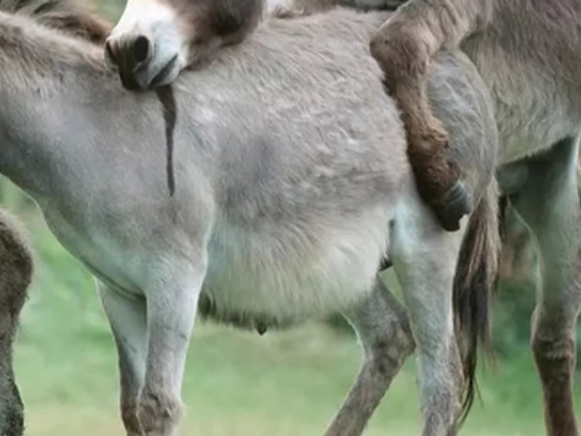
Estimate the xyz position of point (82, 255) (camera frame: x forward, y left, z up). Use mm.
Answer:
(15646, 792, -144)

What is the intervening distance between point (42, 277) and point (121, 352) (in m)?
15.7

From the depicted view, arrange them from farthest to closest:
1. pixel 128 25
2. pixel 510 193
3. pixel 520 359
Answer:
1. pixel 520 359
2. pixel 510 193
3. pixel 128 25

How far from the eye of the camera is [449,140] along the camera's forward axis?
16819 millimetres

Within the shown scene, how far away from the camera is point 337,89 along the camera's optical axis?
1655cm

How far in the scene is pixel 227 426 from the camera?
92.5 feet

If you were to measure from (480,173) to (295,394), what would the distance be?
1298cm

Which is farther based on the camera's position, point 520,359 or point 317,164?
point 520,359

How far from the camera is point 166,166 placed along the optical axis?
15.4 metres

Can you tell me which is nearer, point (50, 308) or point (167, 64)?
point (167, 64)

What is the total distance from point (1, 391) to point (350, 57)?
198cm

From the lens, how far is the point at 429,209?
1684 cm

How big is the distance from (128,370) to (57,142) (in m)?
1.19

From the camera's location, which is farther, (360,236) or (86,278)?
(86,278)

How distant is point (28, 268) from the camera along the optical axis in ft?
56.3

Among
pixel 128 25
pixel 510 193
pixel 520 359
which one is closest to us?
pixel 128 25

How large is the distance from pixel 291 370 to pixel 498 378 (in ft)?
5.31

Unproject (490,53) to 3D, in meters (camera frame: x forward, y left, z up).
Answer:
(17.76, -0.86, 0.71)

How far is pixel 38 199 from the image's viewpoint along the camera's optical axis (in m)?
15.8

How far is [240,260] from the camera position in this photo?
623 inches

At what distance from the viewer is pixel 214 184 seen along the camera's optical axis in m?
15.6

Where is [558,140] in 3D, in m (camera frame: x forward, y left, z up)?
(18.58, -1.21, 0.35)

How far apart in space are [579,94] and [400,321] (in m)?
1.44
